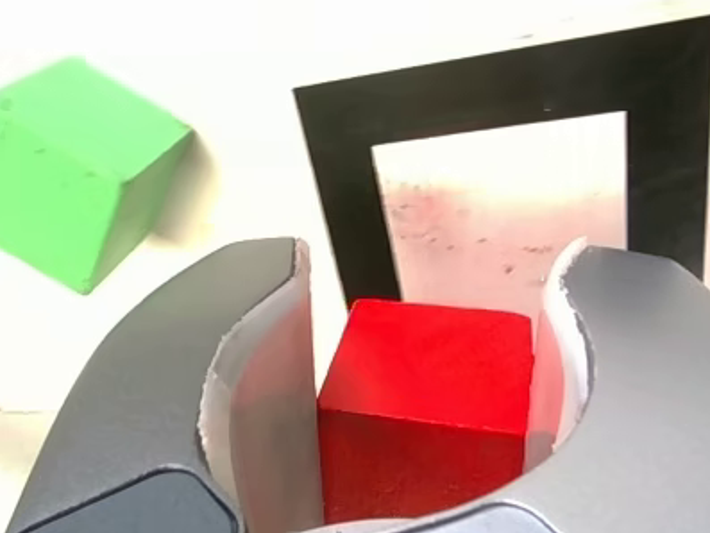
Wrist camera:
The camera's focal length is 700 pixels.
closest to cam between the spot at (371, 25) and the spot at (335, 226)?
the spot at (371, 25)
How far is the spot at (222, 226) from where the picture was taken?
about 210 mm
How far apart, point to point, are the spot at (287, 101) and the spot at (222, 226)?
about 45 mm
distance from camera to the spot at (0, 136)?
about 162 mm
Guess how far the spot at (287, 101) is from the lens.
about 186 mm
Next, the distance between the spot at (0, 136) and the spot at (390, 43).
about 96 mm
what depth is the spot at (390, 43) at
about 173 mm
